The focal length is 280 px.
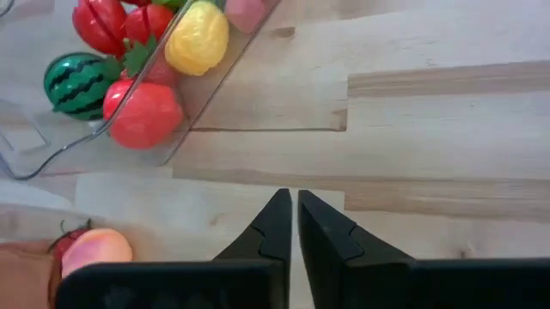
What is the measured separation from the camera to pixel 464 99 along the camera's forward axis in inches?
7.17

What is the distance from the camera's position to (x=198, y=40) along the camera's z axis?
213 mm

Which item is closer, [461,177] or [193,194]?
[461,177]

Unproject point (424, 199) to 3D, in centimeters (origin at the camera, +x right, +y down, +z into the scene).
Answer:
(10.0, 3.1, 18.5)

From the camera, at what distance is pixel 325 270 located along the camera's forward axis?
7.3 cm

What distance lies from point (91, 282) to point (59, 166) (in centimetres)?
35.8

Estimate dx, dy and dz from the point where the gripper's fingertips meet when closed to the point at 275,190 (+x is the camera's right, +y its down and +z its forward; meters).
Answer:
(-0.010, 0.010, 0.113)

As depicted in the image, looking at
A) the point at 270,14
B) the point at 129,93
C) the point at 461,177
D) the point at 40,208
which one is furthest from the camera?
the point at 40,208

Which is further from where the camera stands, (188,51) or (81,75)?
(81,75)

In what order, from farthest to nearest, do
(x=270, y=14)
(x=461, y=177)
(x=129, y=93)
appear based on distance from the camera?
1. (x=270, y=14)
2. (x=129, y=93)
3. (x=461, y=177)

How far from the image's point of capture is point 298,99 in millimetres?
223

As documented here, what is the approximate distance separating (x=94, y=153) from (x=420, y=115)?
0.314 m

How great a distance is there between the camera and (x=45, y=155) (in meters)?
0.326

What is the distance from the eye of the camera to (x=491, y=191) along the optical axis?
172 millimetres

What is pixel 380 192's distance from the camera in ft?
0.640

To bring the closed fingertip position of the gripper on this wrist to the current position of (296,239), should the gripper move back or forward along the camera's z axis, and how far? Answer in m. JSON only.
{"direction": "forward", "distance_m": 0.103}

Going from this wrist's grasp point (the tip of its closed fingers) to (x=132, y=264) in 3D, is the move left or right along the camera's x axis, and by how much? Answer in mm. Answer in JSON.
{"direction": "left", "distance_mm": 28}

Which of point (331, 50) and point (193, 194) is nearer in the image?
point (331, 50)

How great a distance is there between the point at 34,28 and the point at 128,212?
0.946 feet

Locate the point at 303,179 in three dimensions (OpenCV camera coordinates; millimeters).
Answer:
(23, 20, 215)

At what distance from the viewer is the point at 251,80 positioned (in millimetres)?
239

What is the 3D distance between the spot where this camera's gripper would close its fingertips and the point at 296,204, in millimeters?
12

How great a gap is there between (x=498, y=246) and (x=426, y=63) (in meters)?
0.125

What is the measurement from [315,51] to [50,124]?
0.321 meters

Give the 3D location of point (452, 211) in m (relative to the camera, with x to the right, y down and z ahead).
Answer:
(0.114, 0.037, 0.179)

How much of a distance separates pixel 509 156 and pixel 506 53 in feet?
0.216

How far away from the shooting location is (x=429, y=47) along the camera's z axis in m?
0.193
